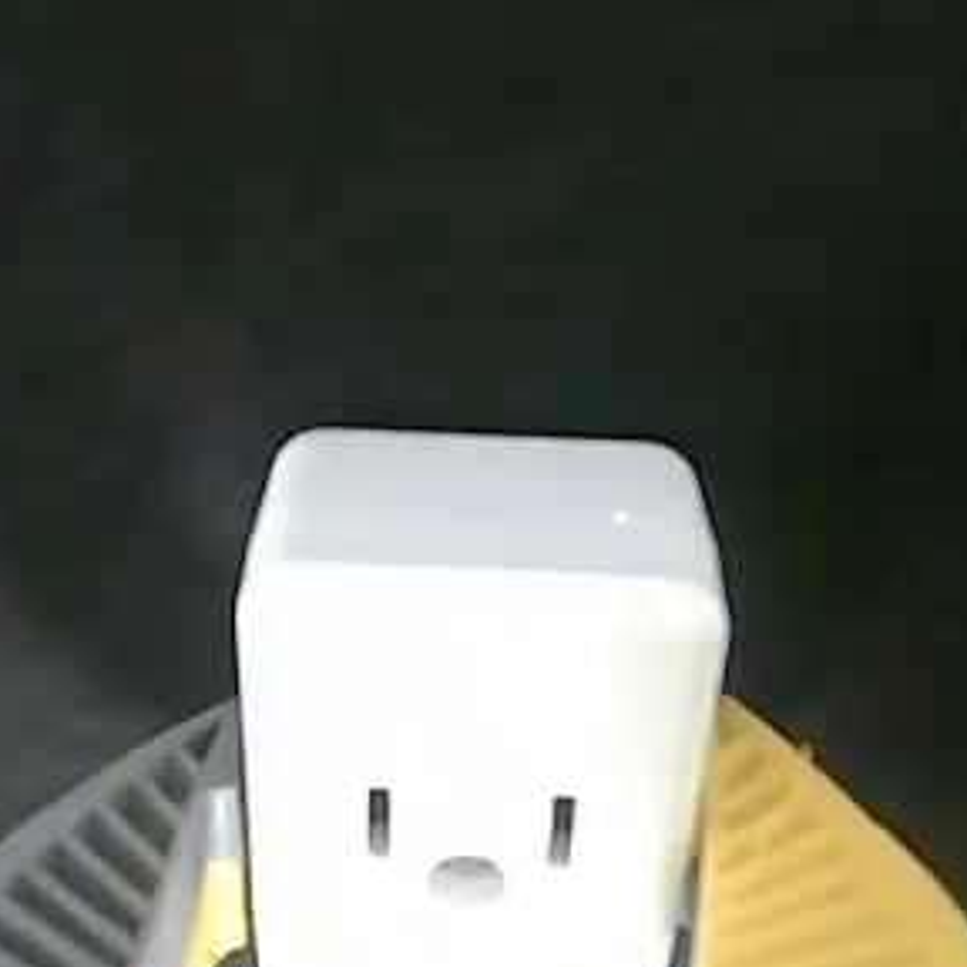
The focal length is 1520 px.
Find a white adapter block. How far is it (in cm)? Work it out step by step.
Location: (481, 619)
Opposite edges: (245, 774), (695, 792)
Size in pixels = √((695 - 245)² + (792 - 774)²) = 450 px
Actual size ≈ 3.0 cm
Depth = focal length · actual size / size in pixels = 1520 · 3.0 / 450 = 10.1 cm
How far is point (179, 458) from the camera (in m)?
0.111
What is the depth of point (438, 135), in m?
0.099
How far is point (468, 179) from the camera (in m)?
0.101
